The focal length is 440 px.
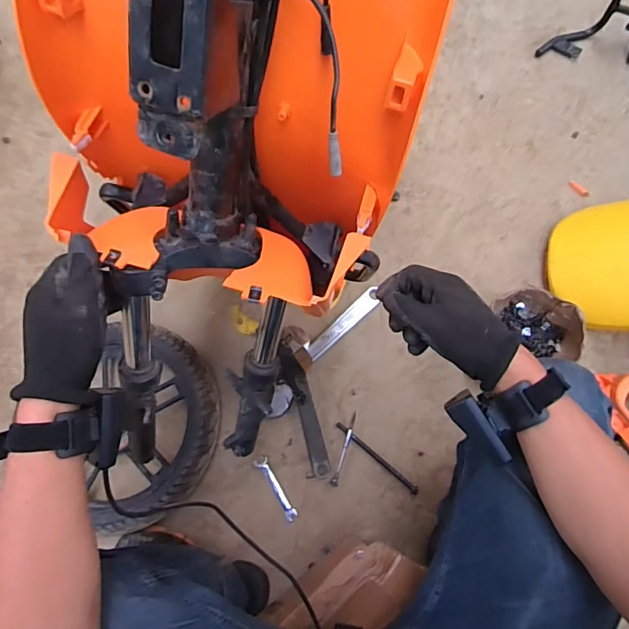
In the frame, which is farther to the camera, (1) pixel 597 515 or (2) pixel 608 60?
(2) pixel 608 60

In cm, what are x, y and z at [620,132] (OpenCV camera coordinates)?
(71.4, -42.5, 103.6)

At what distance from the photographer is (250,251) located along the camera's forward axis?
0.425 metres

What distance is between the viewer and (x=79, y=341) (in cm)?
35.8

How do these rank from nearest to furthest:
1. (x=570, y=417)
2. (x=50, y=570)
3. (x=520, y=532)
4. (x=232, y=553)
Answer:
(x=50, y=570)
(x=570, y=417)
(x=520, y=532)
(x=232, y=553)

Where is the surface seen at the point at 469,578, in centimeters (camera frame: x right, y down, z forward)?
(15.9, 26.9, 45.4)

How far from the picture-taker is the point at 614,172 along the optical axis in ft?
3.307

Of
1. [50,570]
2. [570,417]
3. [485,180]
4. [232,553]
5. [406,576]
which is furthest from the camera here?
[485,180]

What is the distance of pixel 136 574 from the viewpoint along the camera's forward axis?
42.7 cm

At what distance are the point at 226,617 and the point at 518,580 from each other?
285 mm

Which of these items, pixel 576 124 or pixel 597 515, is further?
pixel 576 124

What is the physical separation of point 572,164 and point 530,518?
35.96 inches

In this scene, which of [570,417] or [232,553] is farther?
[232,553]

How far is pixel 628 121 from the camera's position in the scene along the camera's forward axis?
1046 millimetres

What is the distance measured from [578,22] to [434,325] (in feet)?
3.981

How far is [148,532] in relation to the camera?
2.593ft

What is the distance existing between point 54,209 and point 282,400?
0.575 meters

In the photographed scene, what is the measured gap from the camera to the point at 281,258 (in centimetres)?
42.6

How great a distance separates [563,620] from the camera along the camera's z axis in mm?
387

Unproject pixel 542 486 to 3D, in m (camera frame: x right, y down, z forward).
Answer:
(0.196, 0.148, 0.382)

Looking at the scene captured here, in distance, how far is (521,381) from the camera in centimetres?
37.7

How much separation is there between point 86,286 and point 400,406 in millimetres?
654

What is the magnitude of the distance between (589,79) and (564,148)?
0.719 ft
